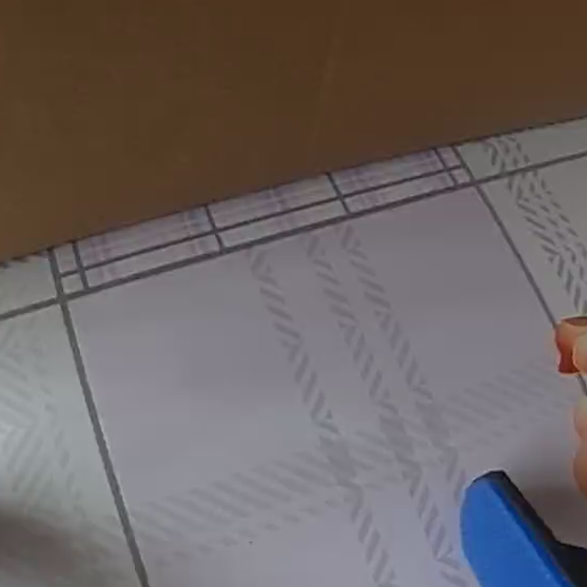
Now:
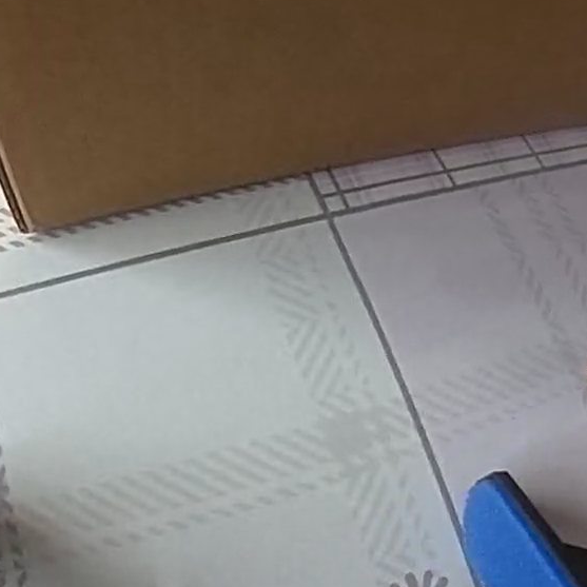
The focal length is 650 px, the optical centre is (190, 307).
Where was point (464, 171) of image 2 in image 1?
[238, 229]
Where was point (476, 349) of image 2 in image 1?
[215, 456]
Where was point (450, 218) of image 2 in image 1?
[209, 294]
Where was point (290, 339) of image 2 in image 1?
[3, 446]
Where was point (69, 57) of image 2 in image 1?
out of view
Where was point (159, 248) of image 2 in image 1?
out of view
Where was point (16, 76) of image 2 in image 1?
out of view
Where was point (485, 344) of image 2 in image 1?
[227, 450]
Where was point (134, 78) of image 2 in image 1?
out of view
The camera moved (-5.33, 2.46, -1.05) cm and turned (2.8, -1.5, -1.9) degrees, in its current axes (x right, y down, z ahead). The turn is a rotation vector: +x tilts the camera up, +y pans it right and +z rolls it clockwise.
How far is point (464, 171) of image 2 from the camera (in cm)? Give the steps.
In image 1: (238, 229)
Lens distortion: too large to triangulate
Depth by eye ≈ 14.8 cm
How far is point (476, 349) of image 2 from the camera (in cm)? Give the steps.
In image 1: (215, 456)
Lens distortion: too large to triangulate
Depth by eye ≈ 12.6 cm
